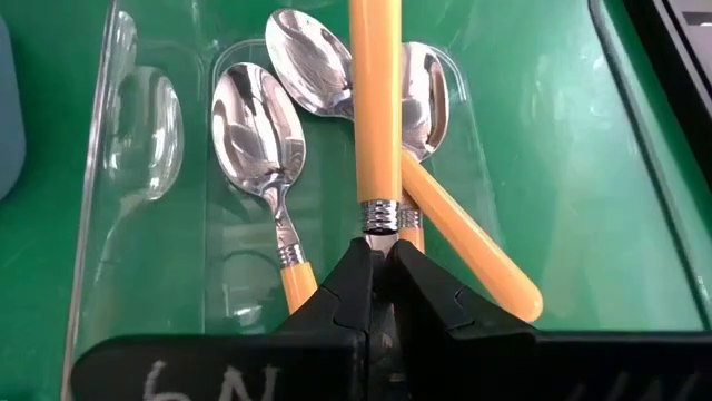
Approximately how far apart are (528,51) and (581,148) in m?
0.07

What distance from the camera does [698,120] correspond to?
0.23 metres

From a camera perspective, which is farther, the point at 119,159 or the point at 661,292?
the point at 661,292

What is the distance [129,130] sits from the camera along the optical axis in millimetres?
177

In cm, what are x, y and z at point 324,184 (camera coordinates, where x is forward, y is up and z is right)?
(18.3, 0.7, -1.5)

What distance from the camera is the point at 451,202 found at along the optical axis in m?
0.17

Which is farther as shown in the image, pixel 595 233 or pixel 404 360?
pixel 595 233

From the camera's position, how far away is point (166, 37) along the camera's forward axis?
0.20 metres

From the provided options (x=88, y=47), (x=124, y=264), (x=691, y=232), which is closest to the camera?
(x=124, y=264)

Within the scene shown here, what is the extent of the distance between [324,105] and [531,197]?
12.7 centimetres

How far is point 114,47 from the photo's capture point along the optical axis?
0.620ft

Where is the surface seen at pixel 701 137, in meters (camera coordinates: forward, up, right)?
(0.232, 0.039, 0.224)

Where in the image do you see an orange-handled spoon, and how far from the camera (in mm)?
(375,100), 106 mm

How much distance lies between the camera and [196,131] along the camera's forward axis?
183 mm

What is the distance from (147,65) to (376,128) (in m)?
0.15

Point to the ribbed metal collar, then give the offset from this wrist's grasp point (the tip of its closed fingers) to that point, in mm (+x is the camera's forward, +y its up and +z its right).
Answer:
(381, 216), offset (-6, 13, -3)

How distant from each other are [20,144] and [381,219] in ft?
0.54

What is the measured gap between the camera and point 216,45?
0.20 meters

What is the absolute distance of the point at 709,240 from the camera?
0.718 ft
